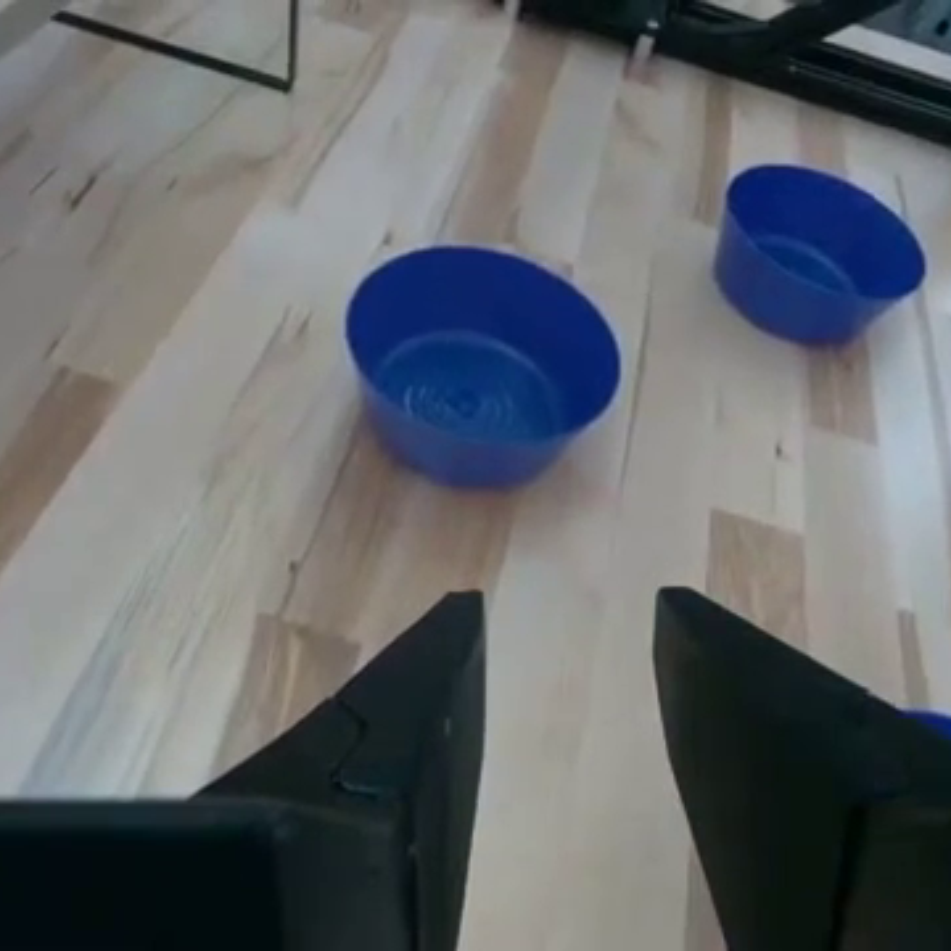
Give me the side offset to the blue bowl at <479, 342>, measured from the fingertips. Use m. left by 0.022
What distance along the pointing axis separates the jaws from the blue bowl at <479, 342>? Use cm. 33.6
